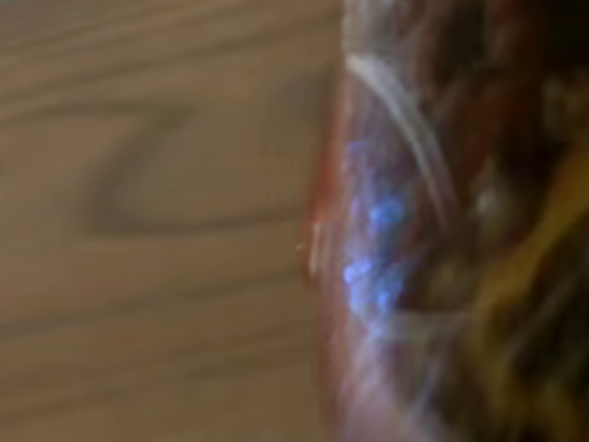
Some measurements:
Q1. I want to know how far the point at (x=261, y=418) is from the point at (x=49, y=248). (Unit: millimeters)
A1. My estimate is 97mm.

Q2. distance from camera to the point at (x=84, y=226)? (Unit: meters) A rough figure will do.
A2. Looks like 0.30m.

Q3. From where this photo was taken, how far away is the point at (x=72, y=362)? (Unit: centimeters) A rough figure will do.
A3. 29cm, roughly.

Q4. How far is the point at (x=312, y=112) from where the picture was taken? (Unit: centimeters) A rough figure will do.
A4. Close to 29cm.

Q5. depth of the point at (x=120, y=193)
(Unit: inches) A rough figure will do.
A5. The depth is 12in.

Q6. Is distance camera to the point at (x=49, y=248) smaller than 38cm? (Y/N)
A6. Y.

